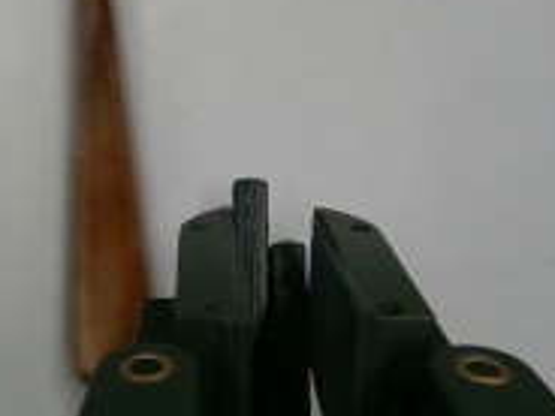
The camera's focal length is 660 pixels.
viewer distance to the spoon at pixel (x=101, y=146) - 5 in.
which farther pixel (x=64, y=290) vs pixel (x=330, y=1) - Pixel (x=330, y=1).
more distant: pixel (x=526, y=82) or pixel (x=309, y=312) - Pixel (x=526, y=82).
